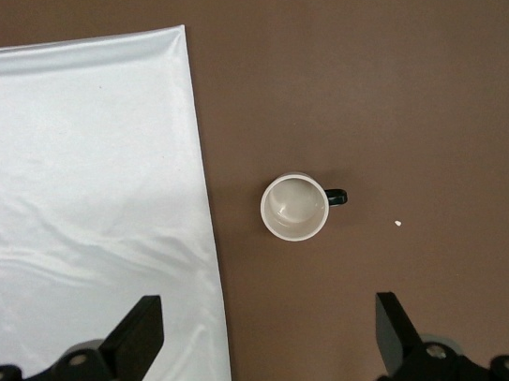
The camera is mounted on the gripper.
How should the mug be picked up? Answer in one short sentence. Grip it gently by the handle or rim and keep it upright.
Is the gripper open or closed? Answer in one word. Open
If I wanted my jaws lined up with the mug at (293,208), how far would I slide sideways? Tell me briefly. Best guess: 1.5 cm right.
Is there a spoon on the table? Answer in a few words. No, there's no spoon.
